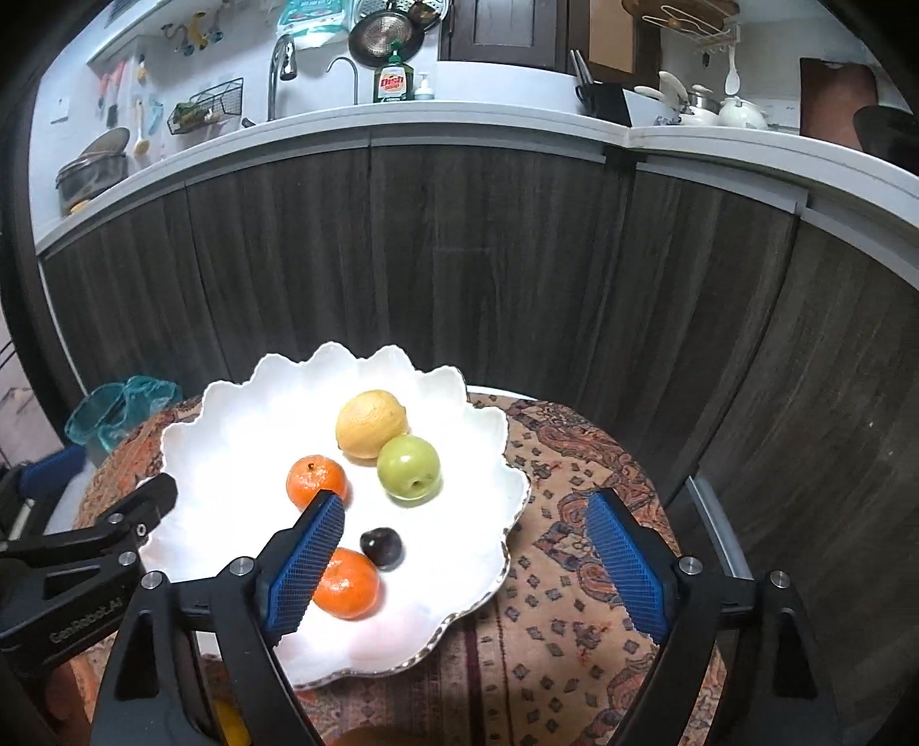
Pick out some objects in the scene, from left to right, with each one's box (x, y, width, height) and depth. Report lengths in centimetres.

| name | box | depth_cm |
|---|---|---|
| white scalloped bowl | [141, 343, 389, 345] | 25.3 |
| yellow fruit | [335, 390, 73, 69] | 26.5 |
| small black fruit | [360, 527, 43, 43] | 21.1 |
| green apple | [377, 434, 64, 66] | 24.4 |

